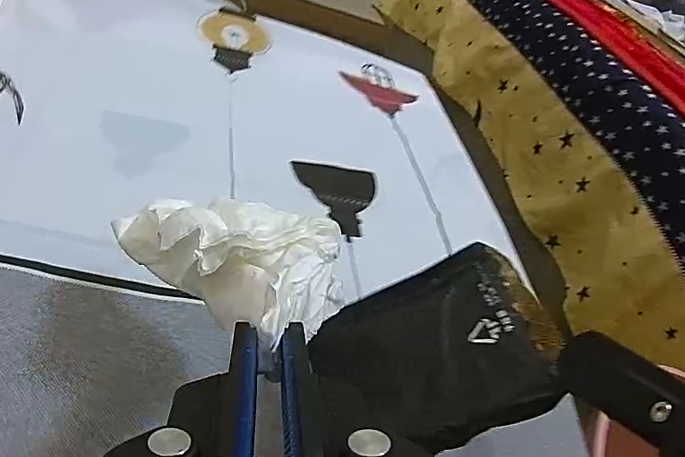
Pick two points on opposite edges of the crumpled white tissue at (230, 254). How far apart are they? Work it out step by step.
Actual size ≈ 3.5 cm
Endpoints: (217, 321), (241, 200)
Size in pixels = √((241 - 217)² + (321 - 200)²) = 123 px
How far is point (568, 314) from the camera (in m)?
0.484
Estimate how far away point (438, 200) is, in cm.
35.1
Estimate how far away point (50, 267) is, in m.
0.221
